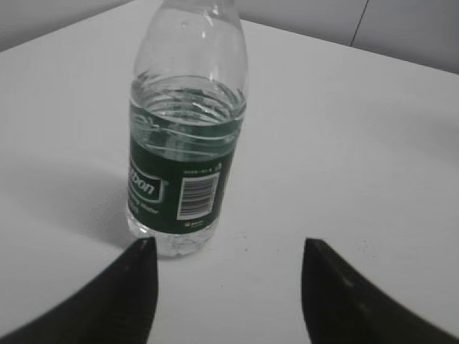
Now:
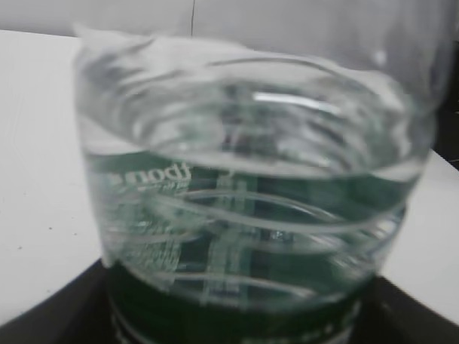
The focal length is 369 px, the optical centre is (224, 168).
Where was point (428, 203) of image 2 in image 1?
out of view
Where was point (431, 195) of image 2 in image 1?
out of view
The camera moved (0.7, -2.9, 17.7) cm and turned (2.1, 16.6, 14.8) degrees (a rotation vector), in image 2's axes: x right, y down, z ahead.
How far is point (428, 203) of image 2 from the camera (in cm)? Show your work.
Match in image 1: out of view, so can't triangulate
Depth by eye ≈ 23.1 cm
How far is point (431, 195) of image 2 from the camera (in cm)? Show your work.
Match in image 1: out of view, so can't triangulate
Depth by eye ≈ 24.1 cm
